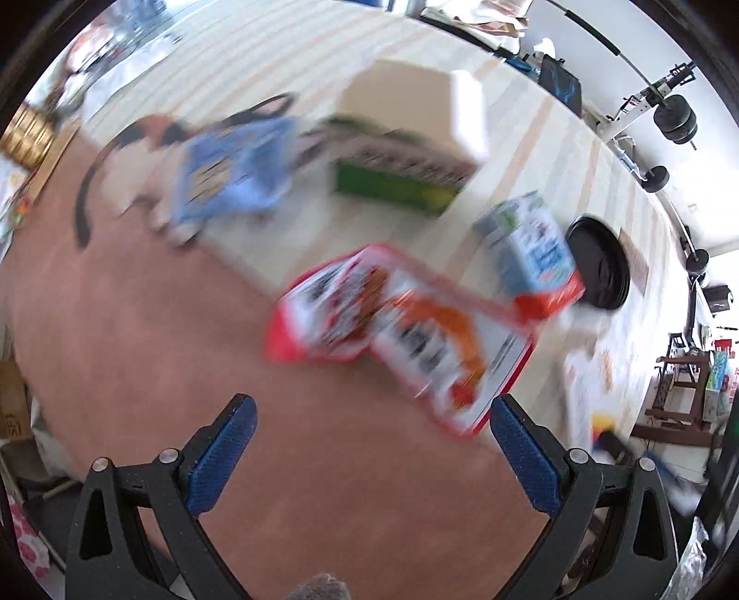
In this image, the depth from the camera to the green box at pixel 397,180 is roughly 16.1 centimetres.
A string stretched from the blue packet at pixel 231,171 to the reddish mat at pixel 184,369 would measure 14.6 centimetres.
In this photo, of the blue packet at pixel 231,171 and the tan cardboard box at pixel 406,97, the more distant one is the blue packet.
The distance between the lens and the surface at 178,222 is 17.2 centimetres.
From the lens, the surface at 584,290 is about 18.4 centimetres away.
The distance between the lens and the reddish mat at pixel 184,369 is 17.1 centimetres.
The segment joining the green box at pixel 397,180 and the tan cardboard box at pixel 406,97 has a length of 5.6 centimetres.
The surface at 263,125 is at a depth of 16.7 centimetres.
